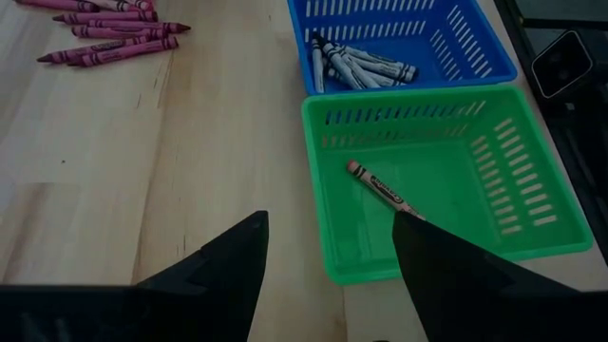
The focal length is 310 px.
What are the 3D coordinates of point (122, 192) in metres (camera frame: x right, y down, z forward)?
(-0.132, 0.013, 0.219)

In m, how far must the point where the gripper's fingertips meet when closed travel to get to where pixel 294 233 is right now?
0.110

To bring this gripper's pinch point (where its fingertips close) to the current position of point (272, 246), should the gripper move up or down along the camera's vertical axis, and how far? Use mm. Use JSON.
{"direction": "down", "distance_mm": 31}

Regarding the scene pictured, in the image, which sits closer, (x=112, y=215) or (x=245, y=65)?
(x=112, y=215)

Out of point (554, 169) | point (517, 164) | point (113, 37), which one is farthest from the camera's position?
point (113, 37)

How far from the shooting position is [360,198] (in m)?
0.228

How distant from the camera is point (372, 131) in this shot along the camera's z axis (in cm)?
22.6

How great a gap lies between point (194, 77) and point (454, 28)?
23.0 centimetres

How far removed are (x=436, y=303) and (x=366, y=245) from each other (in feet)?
0.445

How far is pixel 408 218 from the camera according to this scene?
0.098 metres

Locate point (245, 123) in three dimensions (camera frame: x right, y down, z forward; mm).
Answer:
(-49, -41, 251)

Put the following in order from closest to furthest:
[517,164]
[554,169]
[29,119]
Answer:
[554,169], [517,164], [29,119]

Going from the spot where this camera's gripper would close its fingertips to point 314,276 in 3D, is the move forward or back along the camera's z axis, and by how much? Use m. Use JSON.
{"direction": "forward", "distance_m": 0.095}

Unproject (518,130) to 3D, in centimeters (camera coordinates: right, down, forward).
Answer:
(14.5, -2.9, 20.8)

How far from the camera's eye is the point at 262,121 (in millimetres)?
253

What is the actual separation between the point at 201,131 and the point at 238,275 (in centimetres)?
19.4

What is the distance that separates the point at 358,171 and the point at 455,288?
0.529 ft

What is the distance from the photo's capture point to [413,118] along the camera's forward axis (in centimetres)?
22.0

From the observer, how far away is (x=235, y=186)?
227 millimetres

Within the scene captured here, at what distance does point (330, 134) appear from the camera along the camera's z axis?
222mm

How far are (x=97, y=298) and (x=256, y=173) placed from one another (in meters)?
0.200

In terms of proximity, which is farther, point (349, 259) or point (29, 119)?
point (29, 119)

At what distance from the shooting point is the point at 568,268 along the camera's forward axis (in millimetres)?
219

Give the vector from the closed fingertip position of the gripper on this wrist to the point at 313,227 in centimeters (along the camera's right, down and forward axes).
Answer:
(-0.4, 1.9, 10.9)

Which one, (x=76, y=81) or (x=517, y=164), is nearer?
(x=517, y=164)

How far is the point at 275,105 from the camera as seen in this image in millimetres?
260

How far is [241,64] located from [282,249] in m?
0.169
